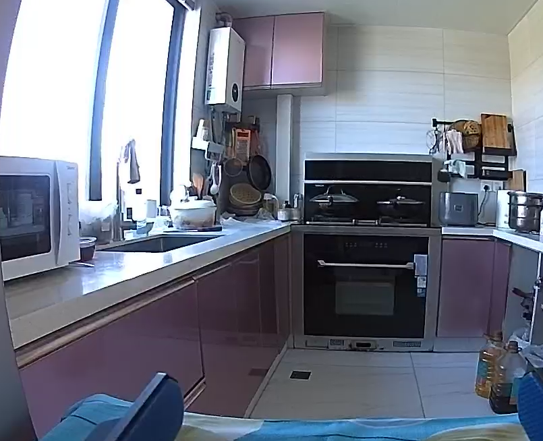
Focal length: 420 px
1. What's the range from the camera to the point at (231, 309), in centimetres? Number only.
150
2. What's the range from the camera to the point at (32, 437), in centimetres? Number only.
40
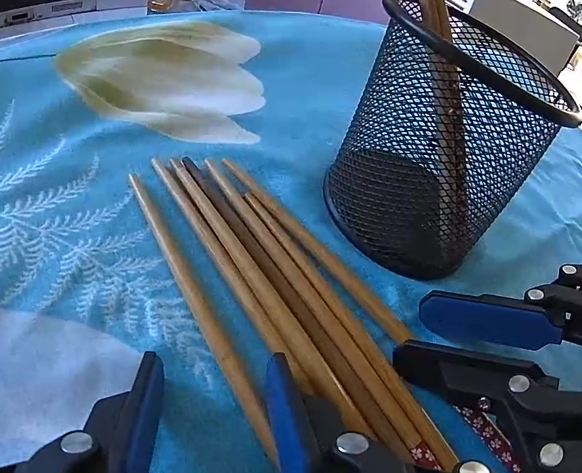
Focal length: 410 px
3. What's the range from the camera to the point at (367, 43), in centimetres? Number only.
32
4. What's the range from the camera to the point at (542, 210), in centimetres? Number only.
25
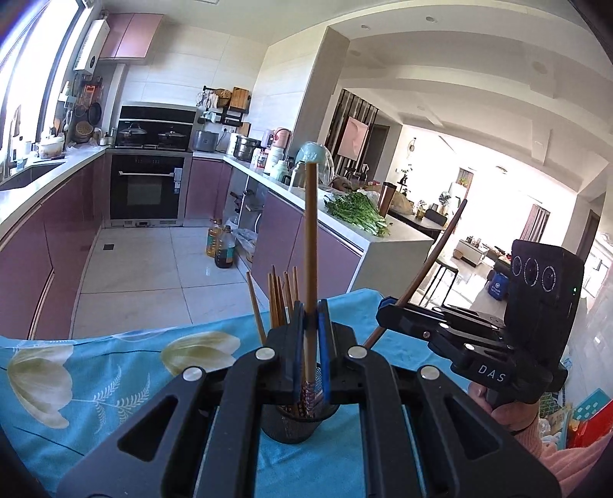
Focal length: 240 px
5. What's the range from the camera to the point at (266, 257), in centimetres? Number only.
146
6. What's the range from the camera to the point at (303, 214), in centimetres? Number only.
112
